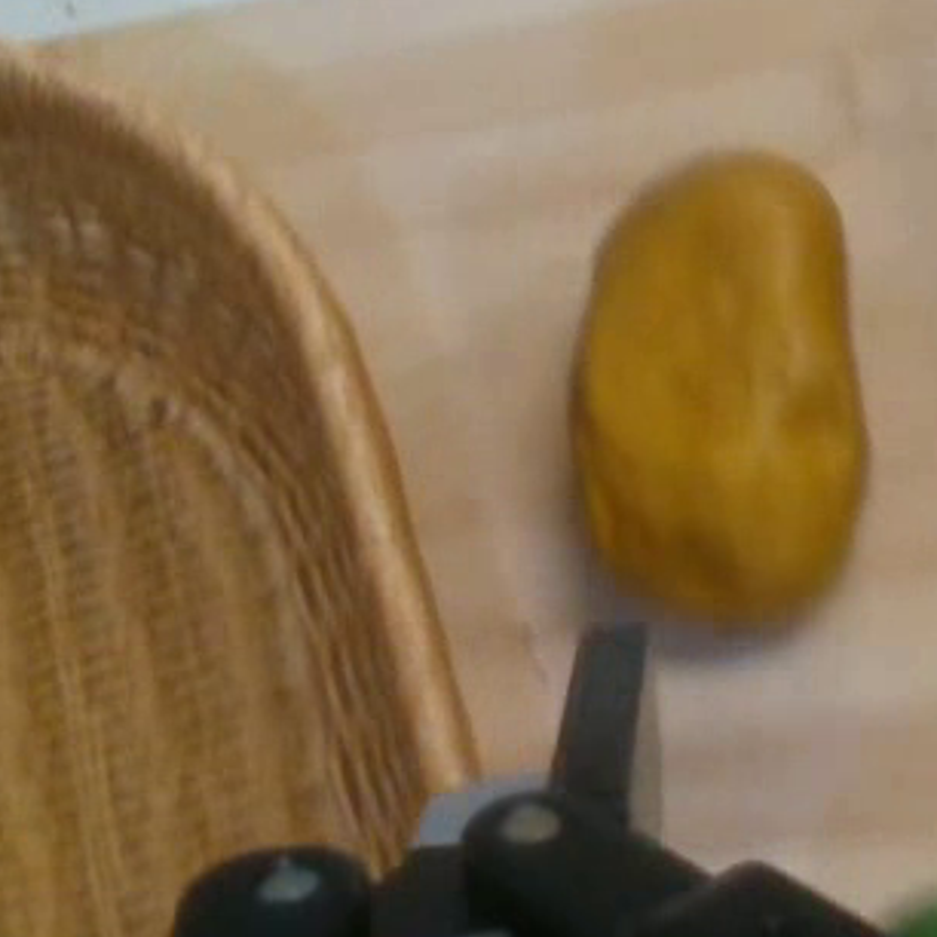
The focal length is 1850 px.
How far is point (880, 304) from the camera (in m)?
0.41
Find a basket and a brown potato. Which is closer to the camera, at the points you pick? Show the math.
Basket: pixel (10, 537), depth ≈ 41.6 cm
Brown potato: pixel (718, 390), depth ≈ 35.5 cm
Compare the depths: 35.5 < 41.6
Answer: brown potato
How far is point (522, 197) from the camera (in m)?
0.43
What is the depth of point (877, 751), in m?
0.38
